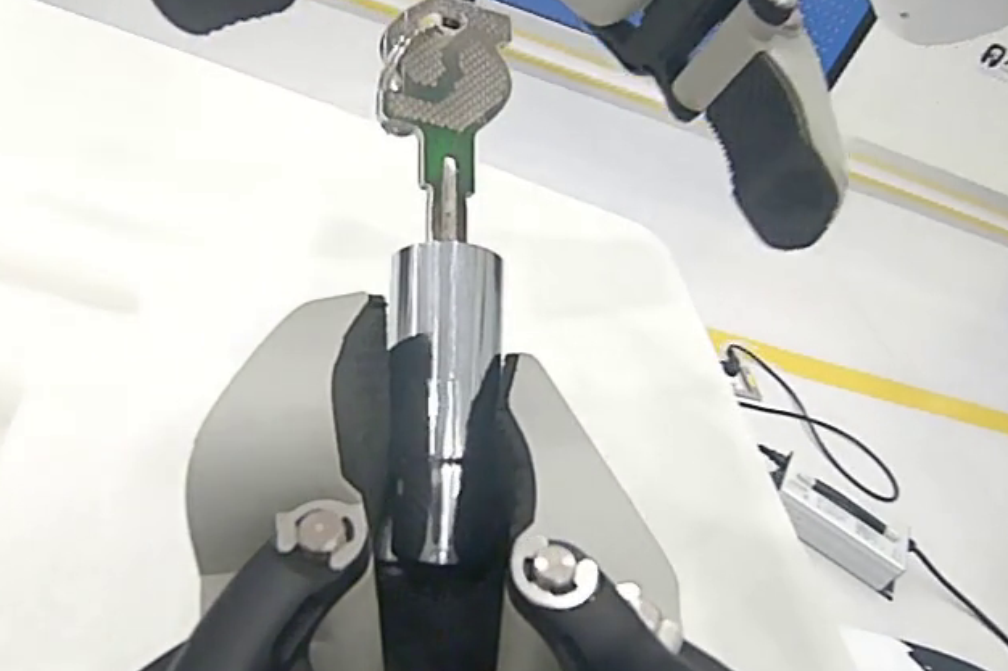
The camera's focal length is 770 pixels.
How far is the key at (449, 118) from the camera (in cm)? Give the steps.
Actual size ≈ 2.0 cm
Endpoints: (380, 118), (491, 118)
Size in the image = 491 - 380 = 111 px
Depth = focal length · actual size / size in the image = 770 · 2.0 / 111 = 13.9 cm
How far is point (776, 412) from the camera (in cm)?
163.8
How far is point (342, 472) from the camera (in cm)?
9.7
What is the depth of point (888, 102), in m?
3.03
